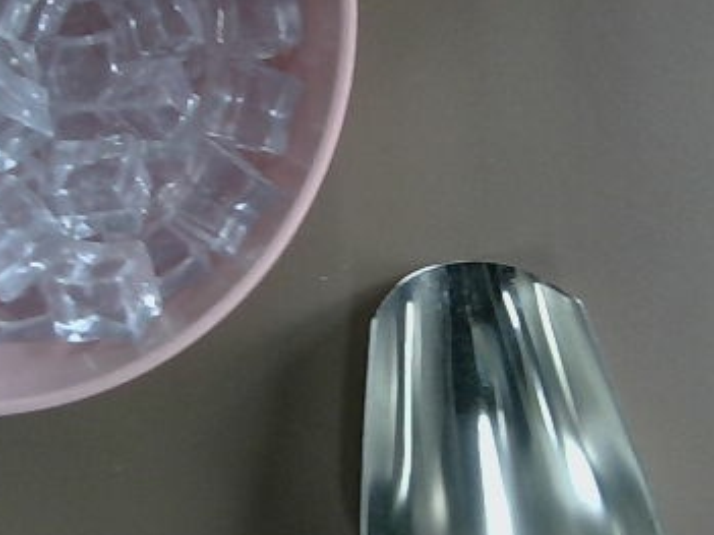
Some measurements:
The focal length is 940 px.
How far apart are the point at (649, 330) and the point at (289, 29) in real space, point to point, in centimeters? 19.0 cm
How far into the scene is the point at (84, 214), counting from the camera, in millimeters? 311 mm
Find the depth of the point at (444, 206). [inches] 14.5 in
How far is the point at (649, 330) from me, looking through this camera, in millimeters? 382 mm
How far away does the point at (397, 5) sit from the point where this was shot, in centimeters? 36.2 cm
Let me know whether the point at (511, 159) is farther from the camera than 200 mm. yes
